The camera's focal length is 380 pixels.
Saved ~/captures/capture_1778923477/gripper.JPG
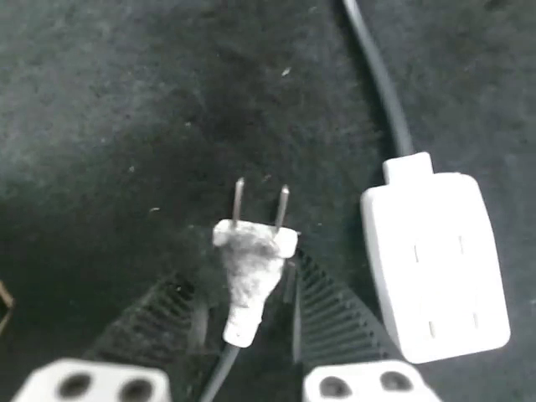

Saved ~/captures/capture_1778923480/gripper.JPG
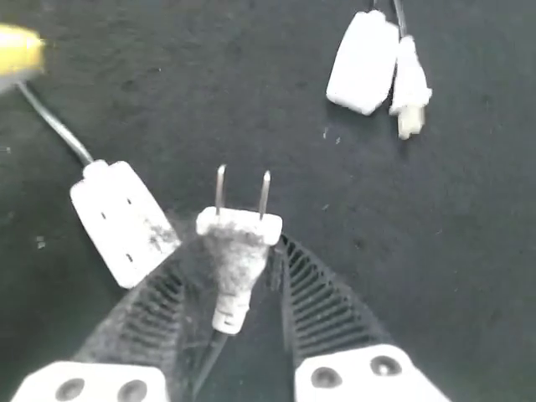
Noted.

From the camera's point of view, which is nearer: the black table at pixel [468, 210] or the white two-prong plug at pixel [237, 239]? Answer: the white two-prong plug
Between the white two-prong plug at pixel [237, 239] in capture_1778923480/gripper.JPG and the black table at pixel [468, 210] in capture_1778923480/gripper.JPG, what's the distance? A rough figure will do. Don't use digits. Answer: seventeen centimetres
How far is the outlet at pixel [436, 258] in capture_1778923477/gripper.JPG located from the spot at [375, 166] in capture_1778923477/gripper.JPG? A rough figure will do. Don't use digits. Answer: three centimetres
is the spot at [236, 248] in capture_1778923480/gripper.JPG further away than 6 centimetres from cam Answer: yes
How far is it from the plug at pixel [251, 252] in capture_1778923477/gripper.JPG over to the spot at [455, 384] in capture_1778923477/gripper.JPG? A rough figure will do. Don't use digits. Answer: nine centimetres
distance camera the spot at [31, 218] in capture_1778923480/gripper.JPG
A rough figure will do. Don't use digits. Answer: seventeen centimetres
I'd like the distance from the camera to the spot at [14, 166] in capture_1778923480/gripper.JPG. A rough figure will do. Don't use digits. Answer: eighteen centimetres
